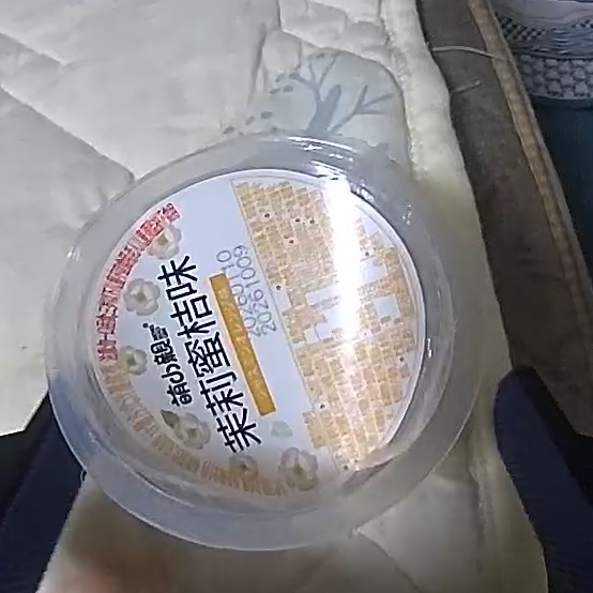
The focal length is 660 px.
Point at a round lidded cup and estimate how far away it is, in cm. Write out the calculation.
Position in the image: (254, 343)
Endpoints: (139, 181), (391, 506)
Span in pixels = sqrt((391 - 139)**2 + (506 - 181)**2) = 411 px
Physical span ~ 7.1 cm
Depth = focal length * physical span / span in pixels = 660 * 7.1 / 411 = 11.4 cm
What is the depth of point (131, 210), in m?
0.113
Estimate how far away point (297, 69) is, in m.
0.176
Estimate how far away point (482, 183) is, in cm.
15.9
